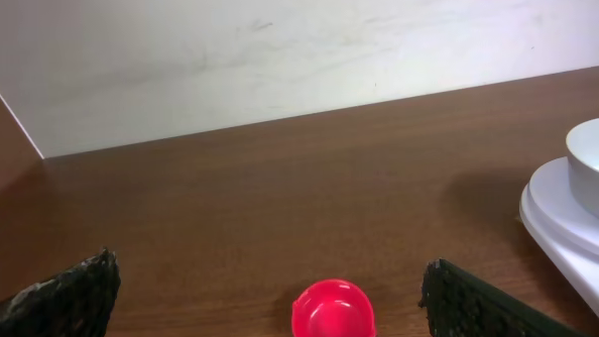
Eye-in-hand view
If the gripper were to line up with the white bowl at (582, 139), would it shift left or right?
right
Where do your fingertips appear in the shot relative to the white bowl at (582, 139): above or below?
below
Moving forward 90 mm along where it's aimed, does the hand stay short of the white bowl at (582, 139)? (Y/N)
Y
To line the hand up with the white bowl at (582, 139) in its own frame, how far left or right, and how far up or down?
right by 252 mm, down by 31 mm
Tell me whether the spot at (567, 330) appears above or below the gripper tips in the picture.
below
